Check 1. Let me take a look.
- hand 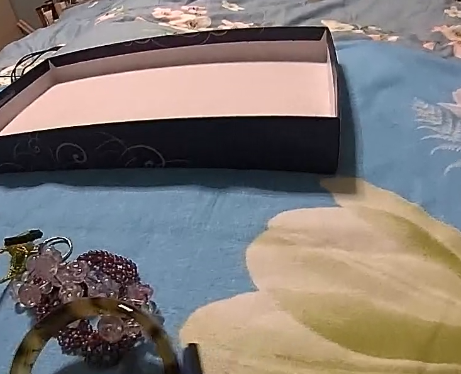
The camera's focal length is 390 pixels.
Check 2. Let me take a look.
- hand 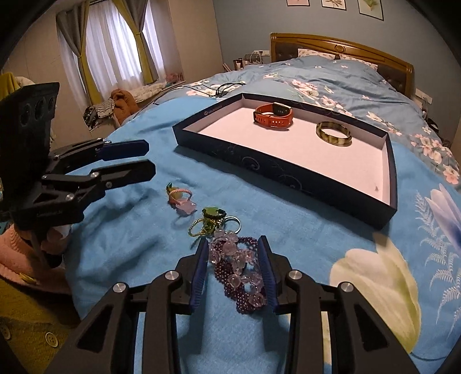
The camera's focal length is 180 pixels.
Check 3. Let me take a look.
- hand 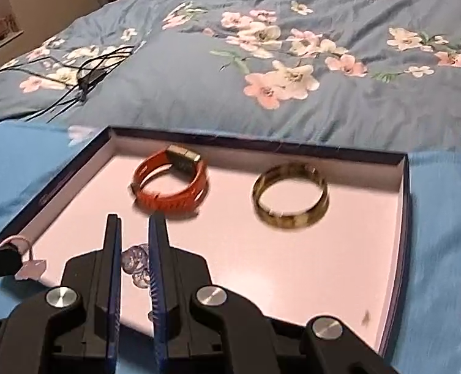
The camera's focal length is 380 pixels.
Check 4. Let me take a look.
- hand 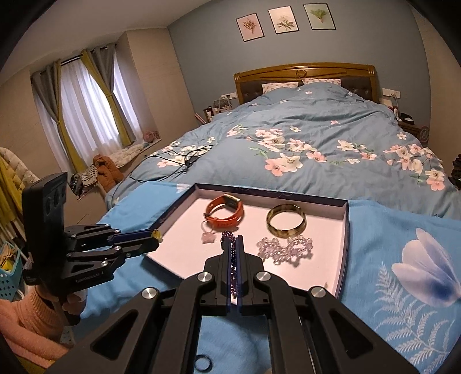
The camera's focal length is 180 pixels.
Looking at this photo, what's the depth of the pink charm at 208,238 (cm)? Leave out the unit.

27.1

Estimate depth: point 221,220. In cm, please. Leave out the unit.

27.8

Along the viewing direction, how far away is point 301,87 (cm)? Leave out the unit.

150.3

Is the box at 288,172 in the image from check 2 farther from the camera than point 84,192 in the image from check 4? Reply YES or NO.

NO.

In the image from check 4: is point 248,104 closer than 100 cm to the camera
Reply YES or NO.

NO.

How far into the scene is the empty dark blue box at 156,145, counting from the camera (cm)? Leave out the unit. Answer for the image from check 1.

21.0

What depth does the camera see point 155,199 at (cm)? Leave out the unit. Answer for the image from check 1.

19.7

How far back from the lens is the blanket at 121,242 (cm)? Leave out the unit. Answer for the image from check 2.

15.4

